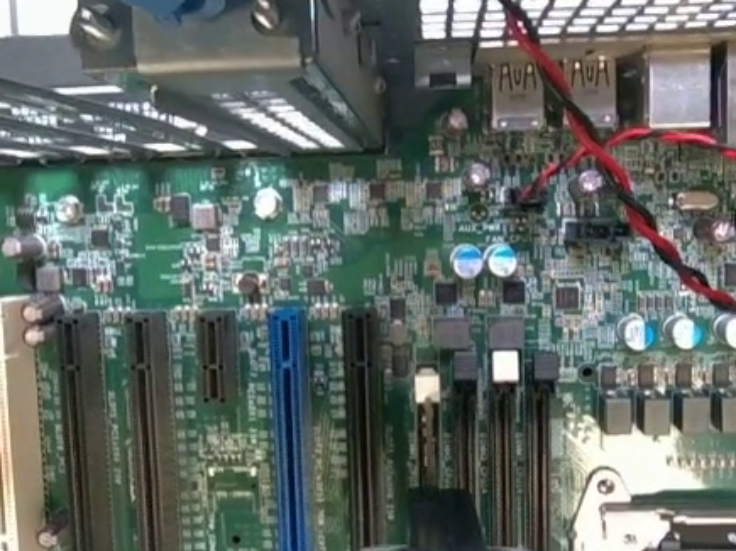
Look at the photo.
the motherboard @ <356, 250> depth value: 7.5 in
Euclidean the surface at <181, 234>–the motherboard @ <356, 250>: 2.0 in
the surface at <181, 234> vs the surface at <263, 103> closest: The surface at <263, 103>
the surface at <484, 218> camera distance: 7.3 in
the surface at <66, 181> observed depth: 7.7 in
